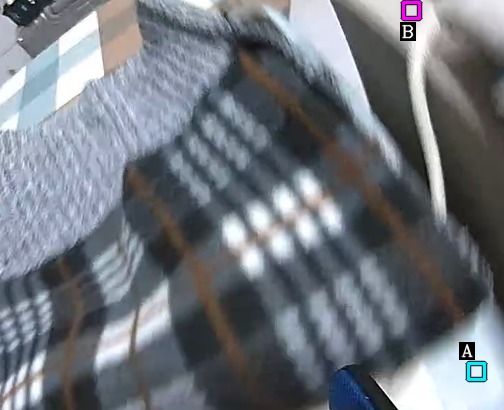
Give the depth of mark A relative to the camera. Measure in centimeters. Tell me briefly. Maybe 14.0 cm.
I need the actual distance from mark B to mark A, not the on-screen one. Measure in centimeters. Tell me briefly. Estimated: 15.1 cm.
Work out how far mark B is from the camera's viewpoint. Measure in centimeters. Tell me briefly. Approximately 17.8 cm.
